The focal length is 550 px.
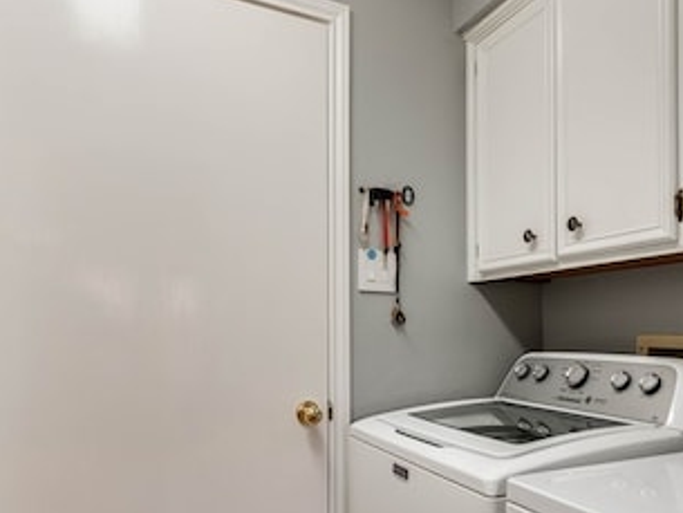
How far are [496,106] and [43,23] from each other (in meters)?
1.25

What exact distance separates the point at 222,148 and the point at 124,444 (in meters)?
0.83

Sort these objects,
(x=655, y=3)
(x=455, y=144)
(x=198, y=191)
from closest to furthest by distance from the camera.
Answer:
(x=655, y=3)
(x=198, y=191)
(x=455, y=144)

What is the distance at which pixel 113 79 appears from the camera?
1.57 m

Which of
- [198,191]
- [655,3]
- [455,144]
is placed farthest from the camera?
[455,144]

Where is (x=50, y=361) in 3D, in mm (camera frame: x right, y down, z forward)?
(-685, 271, 1428)

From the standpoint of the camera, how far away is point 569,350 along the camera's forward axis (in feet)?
6.03

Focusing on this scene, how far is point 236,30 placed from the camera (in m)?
1.71

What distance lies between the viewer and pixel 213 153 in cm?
164

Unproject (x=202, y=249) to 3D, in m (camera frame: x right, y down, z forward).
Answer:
(-0.36, 0.00, 1.59)

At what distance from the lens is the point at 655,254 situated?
1.23 metres

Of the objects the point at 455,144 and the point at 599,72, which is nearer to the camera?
the point at 599,72

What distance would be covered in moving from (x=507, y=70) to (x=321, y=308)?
0.96 metres

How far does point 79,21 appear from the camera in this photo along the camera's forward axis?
1565mm

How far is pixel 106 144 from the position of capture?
5.06 feet

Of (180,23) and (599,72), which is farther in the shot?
(180,23)

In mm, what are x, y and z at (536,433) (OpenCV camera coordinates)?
(497, 450, 1273)

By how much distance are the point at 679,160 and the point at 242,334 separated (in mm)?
1207

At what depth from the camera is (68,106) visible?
1523 millimetres

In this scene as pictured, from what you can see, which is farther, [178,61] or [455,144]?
[455,144]

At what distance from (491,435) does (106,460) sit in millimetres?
972

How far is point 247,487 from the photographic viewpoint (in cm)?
153

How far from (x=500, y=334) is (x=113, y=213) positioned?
1280mm
